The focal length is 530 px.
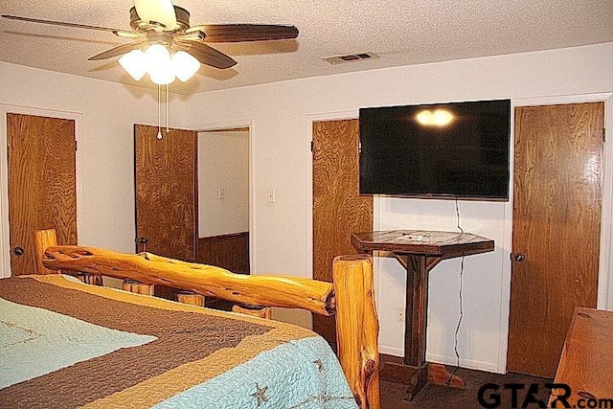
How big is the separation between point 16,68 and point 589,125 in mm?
3985

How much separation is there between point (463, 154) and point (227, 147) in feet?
9.70

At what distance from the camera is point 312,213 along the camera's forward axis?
4.46 meters

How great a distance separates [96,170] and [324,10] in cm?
265

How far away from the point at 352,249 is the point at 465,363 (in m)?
1.19

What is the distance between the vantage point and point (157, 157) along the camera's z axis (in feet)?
15.6

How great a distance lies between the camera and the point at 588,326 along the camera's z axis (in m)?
1.83

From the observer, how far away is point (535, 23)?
284 centimetres

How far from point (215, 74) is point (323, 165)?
1129 mm

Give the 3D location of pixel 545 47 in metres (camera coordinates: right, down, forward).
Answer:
(1.52, -1.00, 3.38)

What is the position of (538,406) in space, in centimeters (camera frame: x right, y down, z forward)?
(140, 122, 320)

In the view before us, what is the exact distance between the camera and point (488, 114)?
11.1 feet

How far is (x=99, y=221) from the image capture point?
444 centimetres

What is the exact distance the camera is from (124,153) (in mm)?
4629

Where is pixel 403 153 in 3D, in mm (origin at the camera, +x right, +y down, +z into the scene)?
(680, -355, 3713)

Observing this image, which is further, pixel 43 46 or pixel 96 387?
pixel 43 46

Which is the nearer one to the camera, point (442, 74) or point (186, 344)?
point (186, 344)

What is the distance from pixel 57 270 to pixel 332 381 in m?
1.76

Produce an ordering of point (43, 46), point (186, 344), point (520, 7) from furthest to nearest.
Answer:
point (43, 46) > point (520, 7) > point (186, 344)

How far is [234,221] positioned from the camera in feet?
19.4

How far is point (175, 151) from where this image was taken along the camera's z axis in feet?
16.2

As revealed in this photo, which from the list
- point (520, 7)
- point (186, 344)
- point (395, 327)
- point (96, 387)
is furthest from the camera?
point (395, 327)

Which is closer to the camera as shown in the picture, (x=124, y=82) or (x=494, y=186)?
(x=494, y=186)
